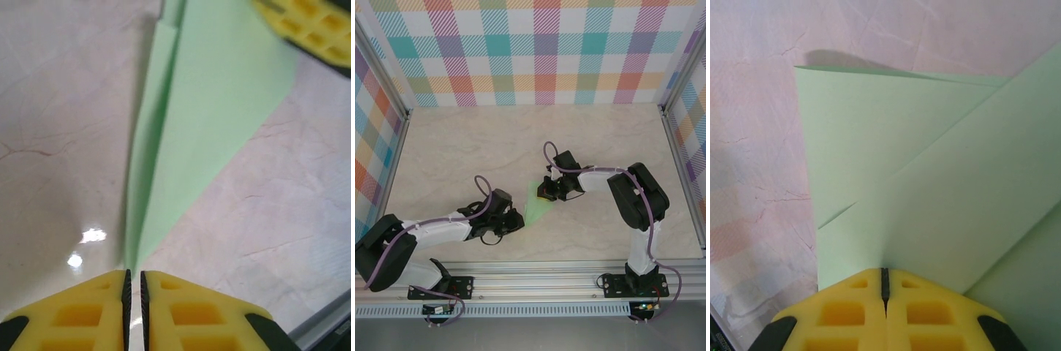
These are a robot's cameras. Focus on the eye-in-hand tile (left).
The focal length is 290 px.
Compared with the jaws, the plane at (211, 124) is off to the right.
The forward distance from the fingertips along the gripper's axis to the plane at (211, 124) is 59 millimetres.
